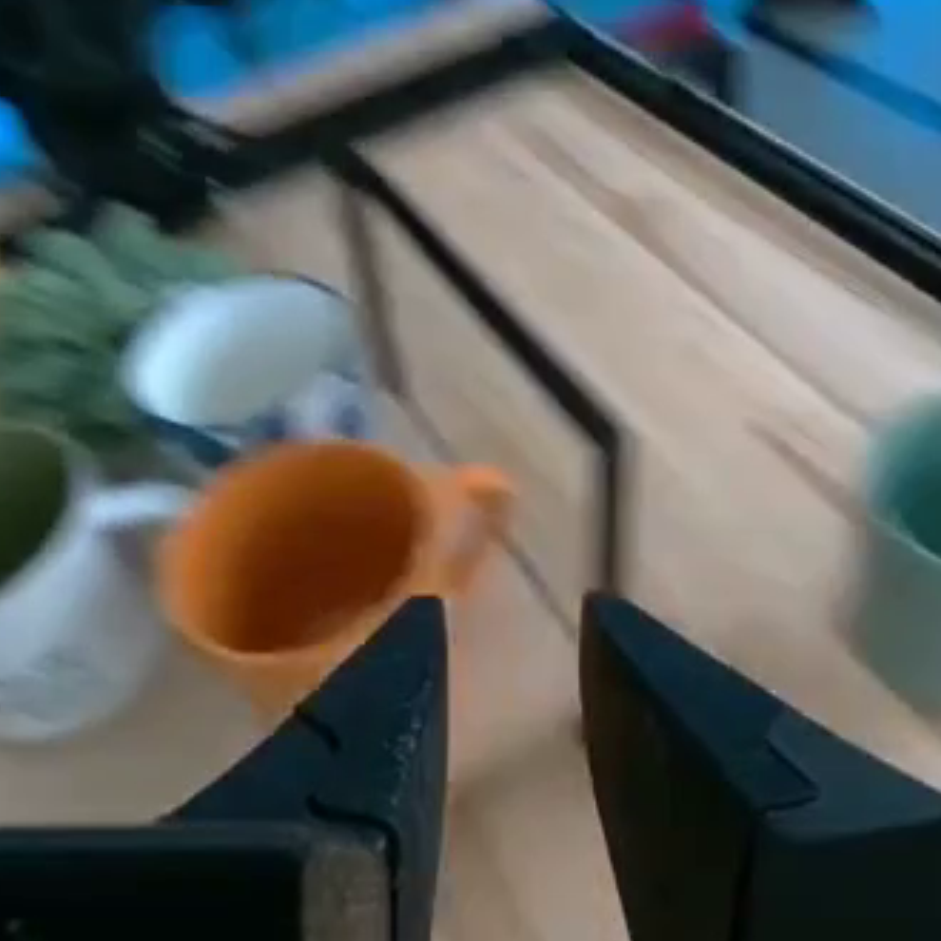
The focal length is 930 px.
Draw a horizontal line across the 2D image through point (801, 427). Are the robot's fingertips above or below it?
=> below
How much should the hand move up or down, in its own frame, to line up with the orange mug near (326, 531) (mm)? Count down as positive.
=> 81
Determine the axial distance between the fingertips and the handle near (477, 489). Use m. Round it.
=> 0.19
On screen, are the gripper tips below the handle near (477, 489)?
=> yes
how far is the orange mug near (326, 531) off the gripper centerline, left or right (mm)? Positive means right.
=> -48
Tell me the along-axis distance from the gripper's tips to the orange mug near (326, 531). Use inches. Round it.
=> 8
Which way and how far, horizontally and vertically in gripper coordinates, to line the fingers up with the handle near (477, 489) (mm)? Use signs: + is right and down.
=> 5, 59
